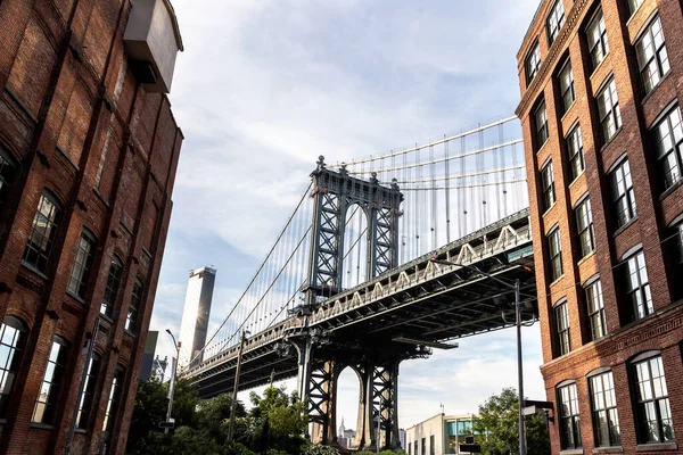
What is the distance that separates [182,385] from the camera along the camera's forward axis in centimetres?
4197

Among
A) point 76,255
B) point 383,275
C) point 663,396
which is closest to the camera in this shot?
point 663,396

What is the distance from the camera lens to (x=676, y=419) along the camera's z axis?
15.1 metres

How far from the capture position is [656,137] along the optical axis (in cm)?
1755

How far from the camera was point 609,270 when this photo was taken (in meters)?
19.2

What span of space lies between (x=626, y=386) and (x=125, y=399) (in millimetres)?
18946

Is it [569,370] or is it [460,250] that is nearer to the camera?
[569,370]

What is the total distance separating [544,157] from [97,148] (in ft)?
60.4

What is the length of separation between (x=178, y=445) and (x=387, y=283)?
2897 centimetres

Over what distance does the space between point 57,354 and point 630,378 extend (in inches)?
690

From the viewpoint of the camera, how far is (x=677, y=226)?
52.8 ft

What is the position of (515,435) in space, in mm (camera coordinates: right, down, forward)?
(9840, 11776, 33969)

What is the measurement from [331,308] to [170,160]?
33576mm

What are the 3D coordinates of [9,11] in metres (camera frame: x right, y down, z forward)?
(-8.49, -5.52, 15.33)

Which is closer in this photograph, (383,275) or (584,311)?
(584,311)

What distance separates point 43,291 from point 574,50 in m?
20.8

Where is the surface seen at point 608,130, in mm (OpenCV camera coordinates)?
(9257, -3375, 20781)

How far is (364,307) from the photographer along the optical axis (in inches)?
2197

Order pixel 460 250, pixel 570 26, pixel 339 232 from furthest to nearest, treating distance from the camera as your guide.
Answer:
pixel 339 232 → pixel 460 250 → pixel 570 26

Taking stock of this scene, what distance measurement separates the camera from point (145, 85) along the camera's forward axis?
25.2 m

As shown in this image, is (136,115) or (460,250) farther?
(460,250)

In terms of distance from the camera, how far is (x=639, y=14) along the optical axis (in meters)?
18.9

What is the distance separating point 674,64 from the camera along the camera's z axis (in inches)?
644
